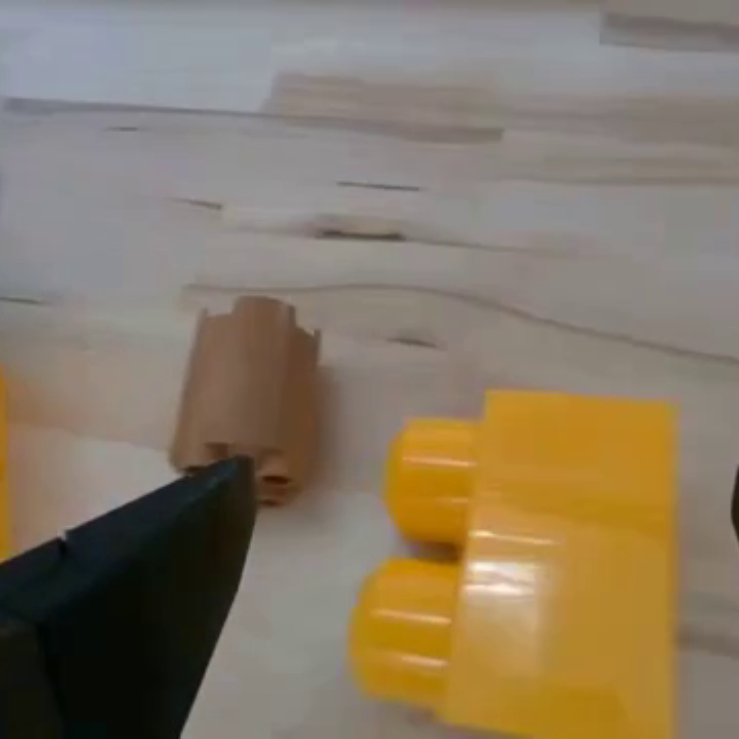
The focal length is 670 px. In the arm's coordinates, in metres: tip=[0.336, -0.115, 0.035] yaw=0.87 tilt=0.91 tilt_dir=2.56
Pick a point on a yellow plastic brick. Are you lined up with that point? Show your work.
Yellow plastic brick: at (538, 545)
Going straight down, the gripper lands at: (505, 522)
Gap right in the image ≈ 0.005 m
Gap up in the image ≈ -0.005 m
Image right, in the arm's axes = (cos(yaw), sin(yaw)) = (cos(0.87), sin(0.87)) = (0.645, 0.764)
Image up, in the arm's axes = (-sin(yaw), cos(yaw)) = (-0.764, 0.645)
Move = gap right × image right + gap up × image up = 0.005 × (0.645, 0.764) + (-0.005) × (-0.764, 0.645) = (0.007, 0.001) m
Goal = tip + move = (0.336, -0.115) + (0.007, 0.001) = (0.343, -0.114) m
Length of the move = √(0.007² + 0.001²) = 0.007 m
Lined up (within 0.02 m)? 0.007 < 0.02, so yes
